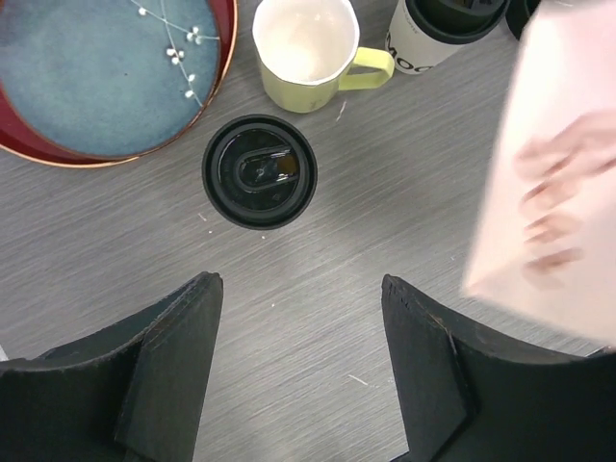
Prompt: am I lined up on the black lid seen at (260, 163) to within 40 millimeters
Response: no

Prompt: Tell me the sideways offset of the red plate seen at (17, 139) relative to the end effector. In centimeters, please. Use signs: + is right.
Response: -28.6

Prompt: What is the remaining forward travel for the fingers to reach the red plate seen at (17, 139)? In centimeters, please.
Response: 23.2

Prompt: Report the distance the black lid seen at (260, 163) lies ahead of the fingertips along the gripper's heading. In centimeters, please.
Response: 14.0

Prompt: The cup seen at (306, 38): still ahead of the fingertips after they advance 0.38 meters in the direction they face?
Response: no

